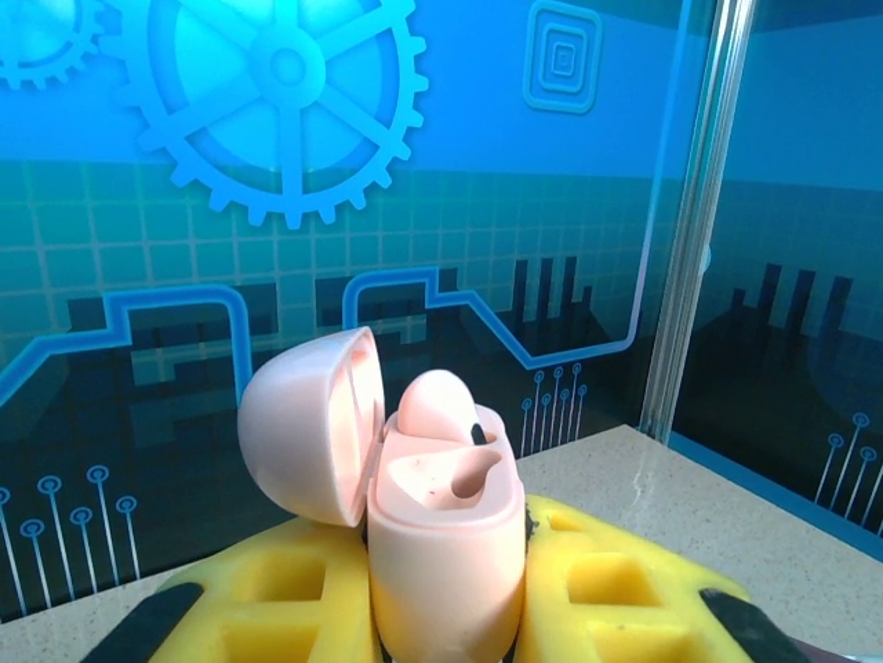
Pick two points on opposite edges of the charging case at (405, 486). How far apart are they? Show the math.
Physical size ≈ 4.5 cm
Edge pixels: (297, 347), (516, 628)
Apparent size = √((516 − 297)² + (628 − 347)²) = 356 px
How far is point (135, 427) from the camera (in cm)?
50.2
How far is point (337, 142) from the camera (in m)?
0.528
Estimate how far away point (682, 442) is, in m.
0.891
